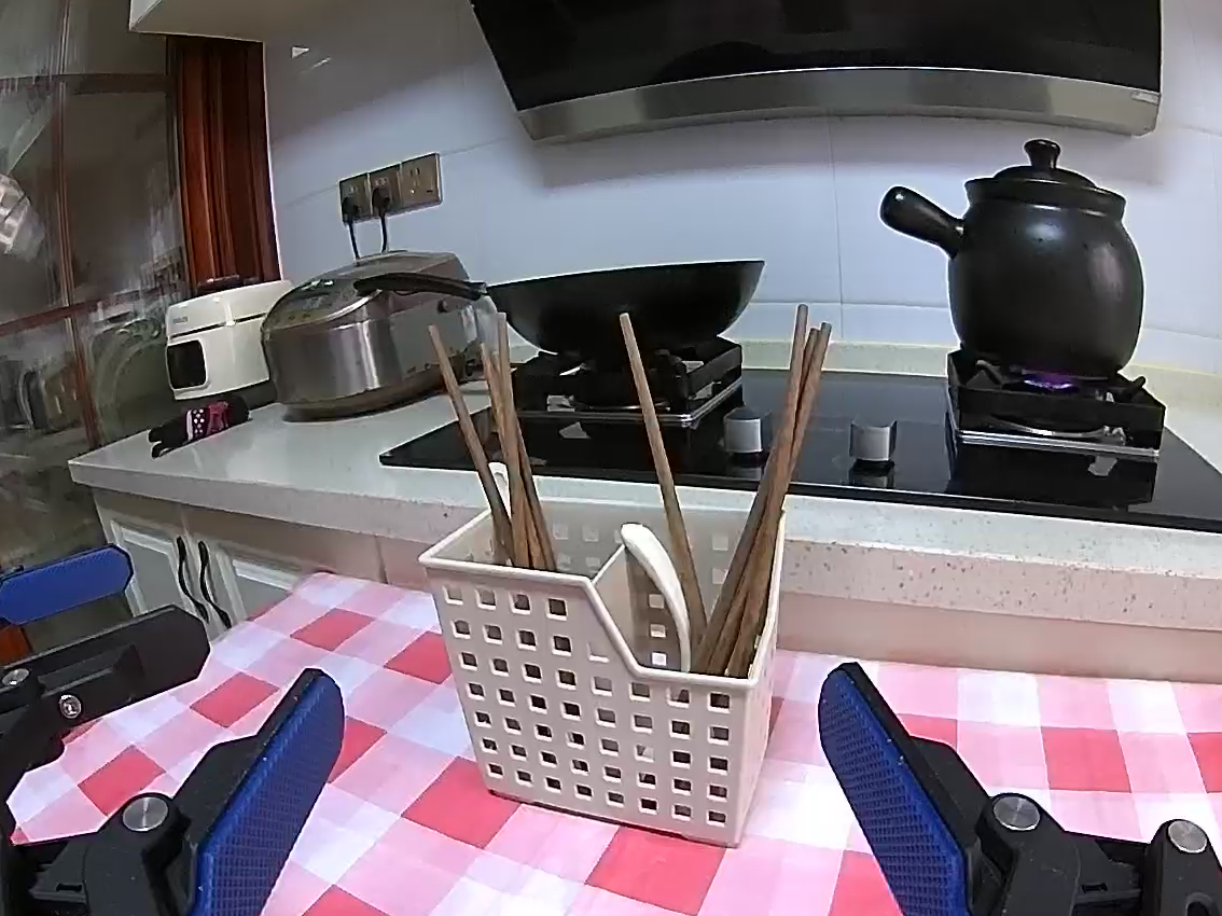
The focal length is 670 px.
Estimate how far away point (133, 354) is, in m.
1.188
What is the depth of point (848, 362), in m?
0.880
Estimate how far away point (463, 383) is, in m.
1.034
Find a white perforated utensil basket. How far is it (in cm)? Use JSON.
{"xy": [574, 725], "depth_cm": 29.1}
